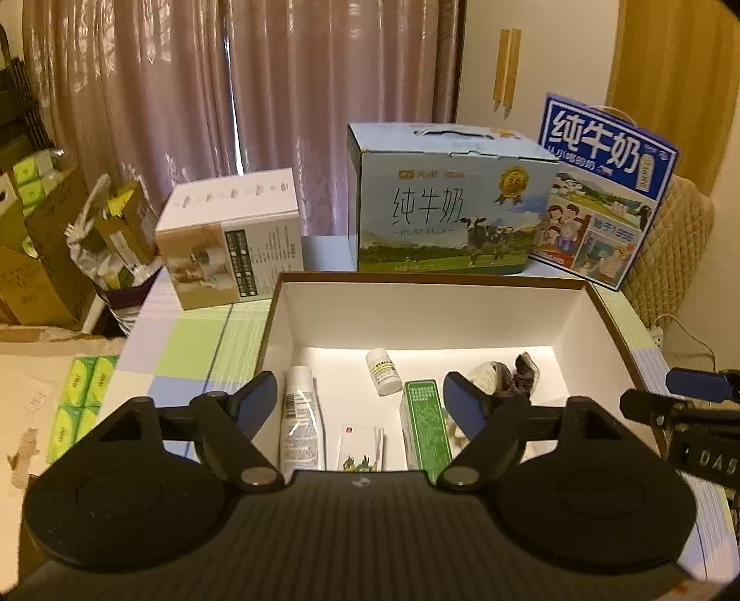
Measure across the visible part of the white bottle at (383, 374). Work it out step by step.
Physical size ≈ 5.2 cm
Edges: (373, 349), (392, 393)
Size in pixels = √((392 - 373)² + (393 - 349)²) = 48 px
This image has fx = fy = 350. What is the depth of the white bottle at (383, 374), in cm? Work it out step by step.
Distance = focal length · physical size / size in pixels = 350 · 5.2 / 48 = 37.9 cm
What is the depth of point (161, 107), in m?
1.064
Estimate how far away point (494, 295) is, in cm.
35.1
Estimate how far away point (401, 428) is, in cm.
33.8
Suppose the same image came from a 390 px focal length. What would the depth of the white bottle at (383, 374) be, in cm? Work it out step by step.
Distance = focal length · physical size / size in pixels = 390 · 5.2 / 48 = 42.2 cm
